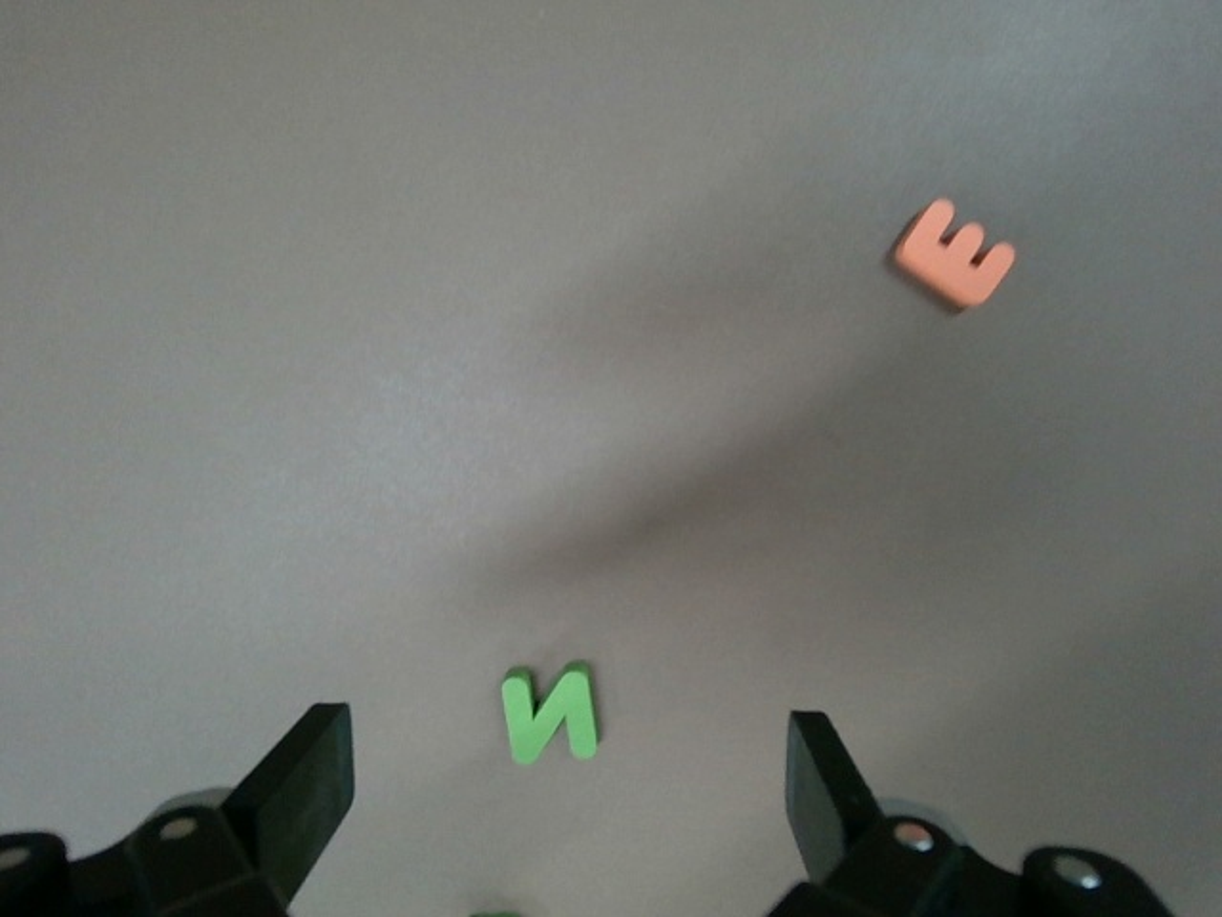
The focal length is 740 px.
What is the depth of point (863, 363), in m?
0.24
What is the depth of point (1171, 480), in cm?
24.2
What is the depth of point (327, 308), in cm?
24.2
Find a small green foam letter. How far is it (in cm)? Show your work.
Location: (569, 702)
Edge pixels: (506, 718), (592, 710)
Size in the image = sqrt((592 - 506)^2 + (718 - 710)^2) = 86 px
Physical size ≈ 2.9 cm
Depth = focal length * physical size / size in the image = 740 * 2.9 / 86 = 25.0 cm
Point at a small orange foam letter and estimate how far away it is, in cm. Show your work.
Location: (951, 266)
Edge pixels: (914, 225), (997, 286)
Size in the image = sqrt((997 - 914)^2 + (286 - 225)^2) = 103 px
Physical size ≈ 3.2 cm
Depth = focal length * physical size / size in the image = 740 * 3.2 / 103 = 23.0 cm
